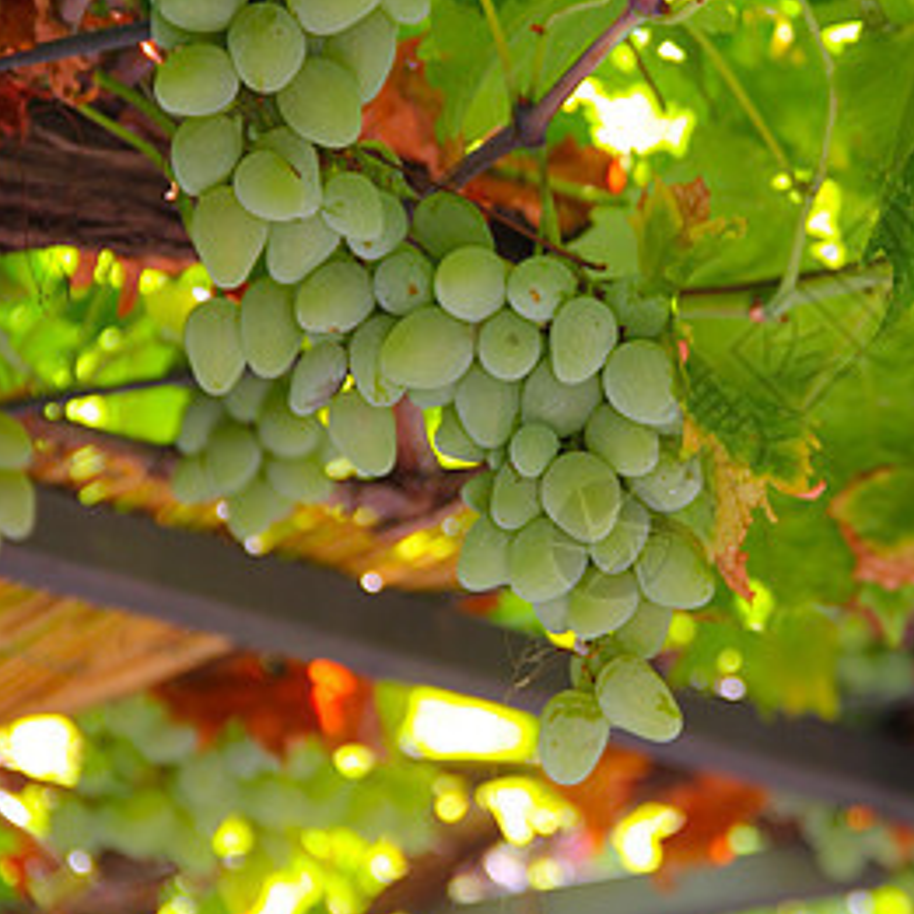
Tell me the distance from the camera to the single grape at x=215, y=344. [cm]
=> 64.4 centimetres
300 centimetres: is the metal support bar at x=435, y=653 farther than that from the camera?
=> no
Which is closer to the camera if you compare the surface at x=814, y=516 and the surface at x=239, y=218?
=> the surface at x=239, y=218
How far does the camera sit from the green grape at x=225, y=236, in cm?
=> 60.5 centimetres
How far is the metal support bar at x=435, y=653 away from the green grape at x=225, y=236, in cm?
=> 50.7 centimetres
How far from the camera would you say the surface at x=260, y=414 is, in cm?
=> 83.9 centimetres
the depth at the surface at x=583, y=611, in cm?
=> 61.2 centimetres
